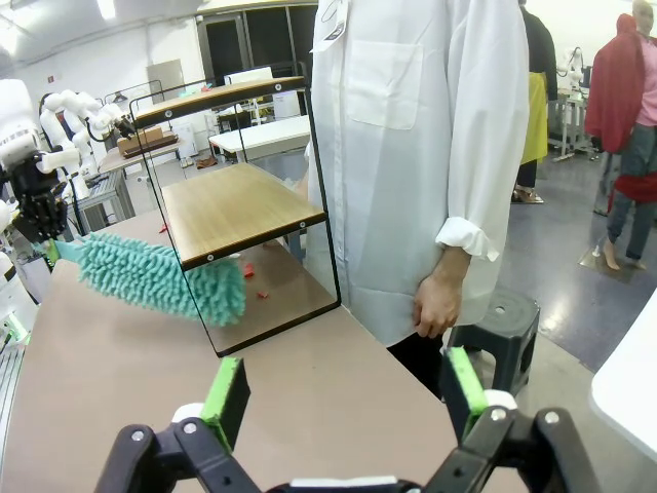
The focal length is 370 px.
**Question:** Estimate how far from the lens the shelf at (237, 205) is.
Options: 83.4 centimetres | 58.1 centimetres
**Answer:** 58.1 centimetres

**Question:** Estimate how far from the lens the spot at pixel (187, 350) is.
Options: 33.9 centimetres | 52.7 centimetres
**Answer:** 52.7 centimetres

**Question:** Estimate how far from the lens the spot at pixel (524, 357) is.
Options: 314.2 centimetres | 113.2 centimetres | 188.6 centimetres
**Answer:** 113.2 centimetres

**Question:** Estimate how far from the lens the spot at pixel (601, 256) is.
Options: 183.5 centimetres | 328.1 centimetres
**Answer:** 183.5 centimetres

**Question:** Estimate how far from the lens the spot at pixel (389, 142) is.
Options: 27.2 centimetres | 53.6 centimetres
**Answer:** 53.6 centimetres

